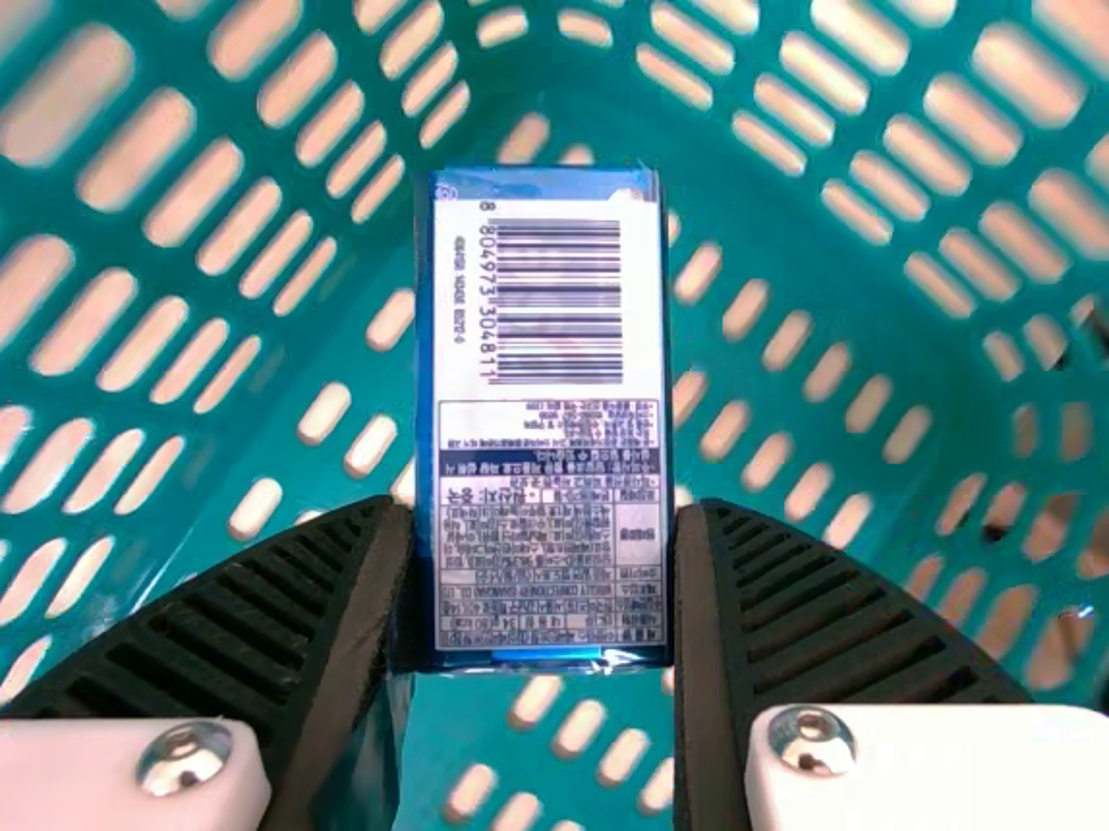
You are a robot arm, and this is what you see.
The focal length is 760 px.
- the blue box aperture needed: 4 cm
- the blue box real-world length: 8 cm
